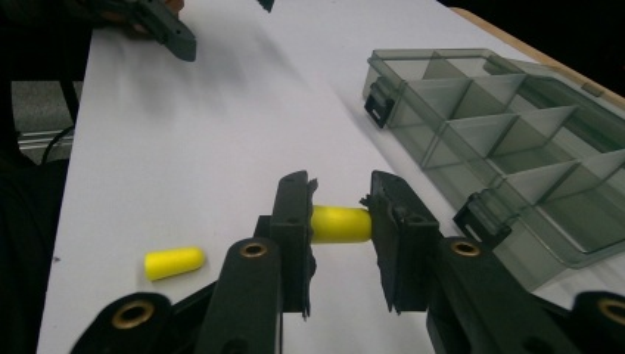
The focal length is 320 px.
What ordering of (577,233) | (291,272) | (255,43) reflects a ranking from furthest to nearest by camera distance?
(255,43), (577,233), (291,272)

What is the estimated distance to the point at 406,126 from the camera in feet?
0.758

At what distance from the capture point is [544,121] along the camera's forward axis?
0.237m

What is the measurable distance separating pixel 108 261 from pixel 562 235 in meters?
0.207

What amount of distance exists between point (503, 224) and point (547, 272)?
28 millimetres

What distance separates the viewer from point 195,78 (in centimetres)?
26.9

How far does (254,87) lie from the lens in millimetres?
273

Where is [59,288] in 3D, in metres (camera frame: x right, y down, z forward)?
(-0.109, 0.048, 0.138)

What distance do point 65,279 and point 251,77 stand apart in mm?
204

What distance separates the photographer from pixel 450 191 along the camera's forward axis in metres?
0.204

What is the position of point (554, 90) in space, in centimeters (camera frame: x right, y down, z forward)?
(19.2, -6.8, 25.1)

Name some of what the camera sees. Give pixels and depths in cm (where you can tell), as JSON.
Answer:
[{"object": "grey see-through compartment box", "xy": [509, 139]}, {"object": "yellow foam earplug", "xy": [339, 224], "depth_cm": 8.9}]

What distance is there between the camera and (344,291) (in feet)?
0.507

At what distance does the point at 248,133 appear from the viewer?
229 millimetres

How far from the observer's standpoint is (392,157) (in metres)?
0.233

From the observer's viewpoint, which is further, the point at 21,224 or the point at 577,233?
the point at 21,224

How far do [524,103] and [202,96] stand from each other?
272 mm

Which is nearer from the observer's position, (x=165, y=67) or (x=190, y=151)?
(x=190, y=151)
